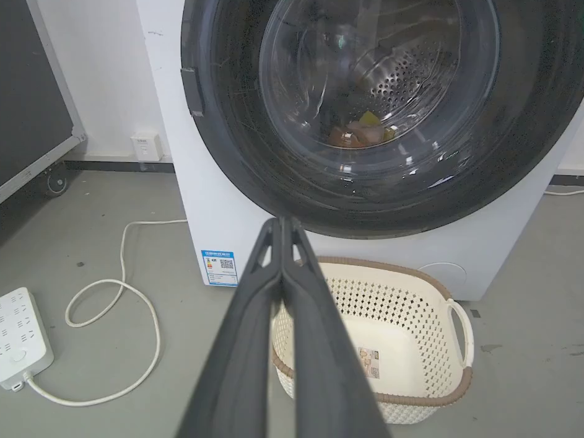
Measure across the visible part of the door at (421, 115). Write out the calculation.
True size ≈ 48.8 cm
Endpoints: (192, 115), (573, 115)
Apparent size = 573 - 192 = 381 px
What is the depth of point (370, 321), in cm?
63.8
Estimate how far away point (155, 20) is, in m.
0.385
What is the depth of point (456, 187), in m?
0.446
